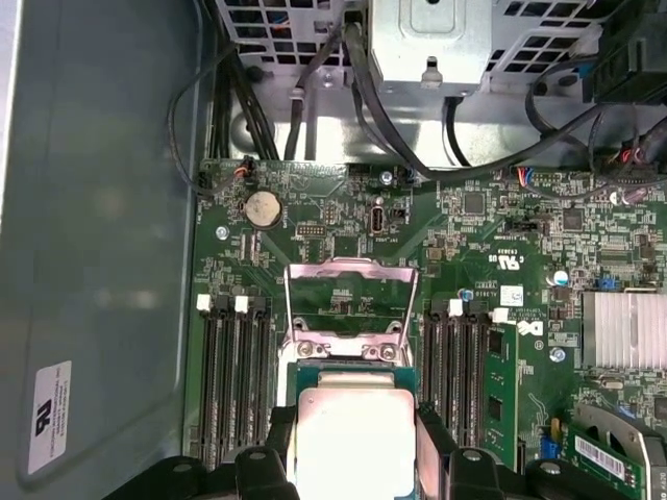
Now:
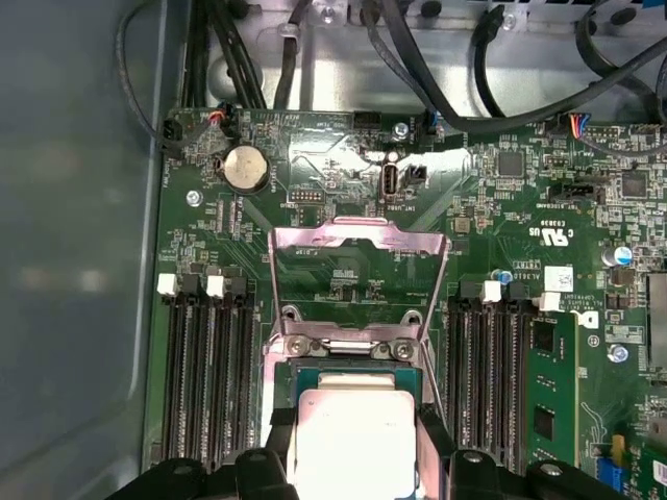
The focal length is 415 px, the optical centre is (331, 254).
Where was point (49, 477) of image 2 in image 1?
[129, 445]
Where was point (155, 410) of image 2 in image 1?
[193, 401]
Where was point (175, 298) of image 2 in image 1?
[209, 313]
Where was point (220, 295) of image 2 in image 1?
[245, 310]
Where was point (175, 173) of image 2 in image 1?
[207, 212]
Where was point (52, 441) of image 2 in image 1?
[130, 419]
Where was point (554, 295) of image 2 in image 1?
[504, 310]
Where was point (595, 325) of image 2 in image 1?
[540, 332]
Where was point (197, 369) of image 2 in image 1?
[226, 368]
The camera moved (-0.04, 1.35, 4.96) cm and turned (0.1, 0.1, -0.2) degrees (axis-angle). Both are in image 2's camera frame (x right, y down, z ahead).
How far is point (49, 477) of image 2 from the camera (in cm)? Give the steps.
Same point in image 1: (129, 445)
Lens distortion: small
With the camera's turn undone = (129, 445) rotated by (-0.1, -0.1, 0.2) degrees = (127, 445)
Shift in x = 127 − 49 = 78 px
Pixels from centre = 127 − 331 = -204 px
Depth = (focal length × move right − pixels from centre × move ahead) ÷ shift = (415 × (-0.04) − (-204) × 4.96) ÷ 78 = (-16.6 − (-1011.84)) ÷ 78 = 995.24 ÷ 78 = 12.8 cm
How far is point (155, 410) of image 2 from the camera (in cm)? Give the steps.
Same point in image 1: (193, 401)
Lens distortion: small
With the camera's turn undone = (193, 401) rotated by (-0.1, -0.1, 0.2) degrees = (192, 401)
Shift in x = 192 − 155 = 37 px
Pixels from centre = 192 − 331 = -139 px
Depth = (focal length × move right − pixels from centre × move ahead) ÷ shift = (415 × (-0.04) − (-139) × 4.96) ÷ 37 = (-16.6 − (-689.44)) ÷ 37 = 672.84 ÷ 37 = 18.2 cm
